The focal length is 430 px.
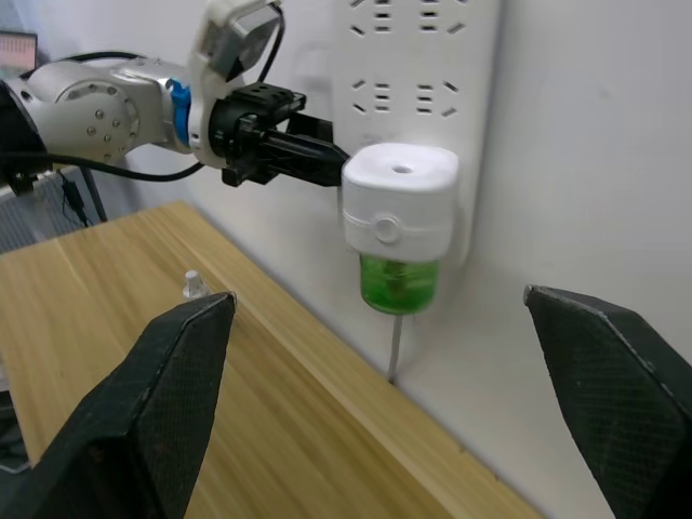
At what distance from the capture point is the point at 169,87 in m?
0.29

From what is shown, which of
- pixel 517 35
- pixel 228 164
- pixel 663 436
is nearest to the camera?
pixel 663 436

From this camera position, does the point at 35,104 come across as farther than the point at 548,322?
Yes

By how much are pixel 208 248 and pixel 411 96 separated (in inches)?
17.00

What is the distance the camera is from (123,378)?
0.06 m

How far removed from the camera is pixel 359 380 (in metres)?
0.41

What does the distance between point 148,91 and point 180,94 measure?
0.02 meters

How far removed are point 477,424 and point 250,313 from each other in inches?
10.33

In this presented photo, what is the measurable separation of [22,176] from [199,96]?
12.0 cm

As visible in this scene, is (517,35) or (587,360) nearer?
(587,360)

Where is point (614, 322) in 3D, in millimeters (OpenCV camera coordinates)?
(47, 11, 73)

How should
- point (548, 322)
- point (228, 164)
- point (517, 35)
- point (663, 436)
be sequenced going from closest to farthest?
point (663, 436)
point (548, 322)
point (517, 35)
point (228, 164)

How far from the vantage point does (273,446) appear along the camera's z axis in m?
0.34

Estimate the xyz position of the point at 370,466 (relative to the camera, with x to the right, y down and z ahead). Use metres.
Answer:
(0.021, 0.164, 0.337)

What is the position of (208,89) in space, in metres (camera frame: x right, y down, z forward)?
(-0.089, -0.112, 0.272)

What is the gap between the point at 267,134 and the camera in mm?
278

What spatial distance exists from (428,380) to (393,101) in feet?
0.88

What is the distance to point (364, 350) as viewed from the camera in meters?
0.47

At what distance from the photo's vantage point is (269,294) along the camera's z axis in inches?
20.03

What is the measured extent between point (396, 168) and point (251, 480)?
0.836 ft

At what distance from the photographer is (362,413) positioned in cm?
37.6

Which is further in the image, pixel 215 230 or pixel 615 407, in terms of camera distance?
pixel 215 230

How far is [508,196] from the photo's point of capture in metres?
0.26
